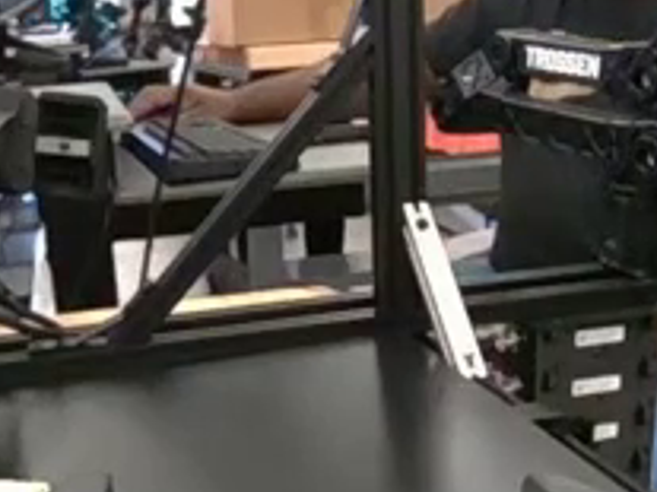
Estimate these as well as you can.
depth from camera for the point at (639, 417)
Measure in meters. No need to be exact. 0.90
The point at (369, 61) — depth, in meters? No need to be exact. 0.80
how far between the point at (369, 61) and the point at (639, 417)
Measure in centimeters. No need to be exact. 39
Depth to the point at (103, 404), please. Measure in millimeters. 683
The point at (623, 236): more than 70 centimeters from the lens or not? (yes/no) Yes.
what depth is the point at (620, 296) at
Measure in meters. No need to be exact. 0.88
